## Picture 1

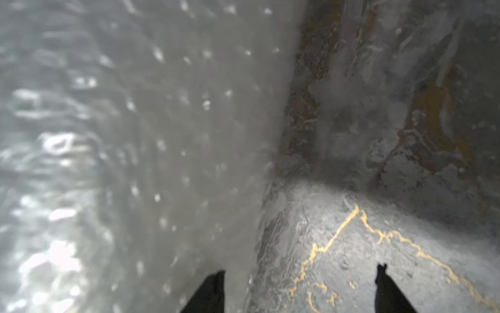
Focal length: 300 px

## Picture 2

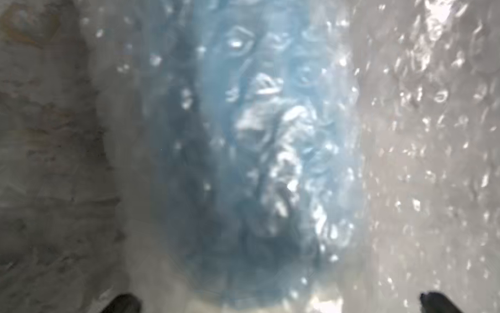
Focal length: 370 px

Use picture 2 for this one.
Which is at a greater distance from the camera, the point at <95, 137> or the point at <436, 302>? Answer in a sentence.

Of the point at <95, 137> and the point at <436, 302>, the more remote from the camera is the point at <95, 137>.

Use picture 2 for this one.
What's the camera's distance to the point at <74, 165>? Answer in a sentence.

By my estimate, the point at <74, 165> is 11.7 centimetres from the camera.

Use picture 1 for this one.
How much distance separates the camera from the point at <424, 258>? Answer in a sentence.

The camera sees the point at <424, 258> at a depth of 11.4 centimetres.

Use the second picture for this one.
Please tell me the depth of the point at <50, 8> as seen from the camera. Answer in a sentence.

The distance from the camera to the point at <50, 8> is 11.0 centimetres.

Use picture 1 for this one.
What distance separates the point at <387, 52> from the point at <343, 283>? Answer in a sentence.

Measured point to point, the point at <387, 52> and the point at <343, 283> are 9.3 centimetres apart.

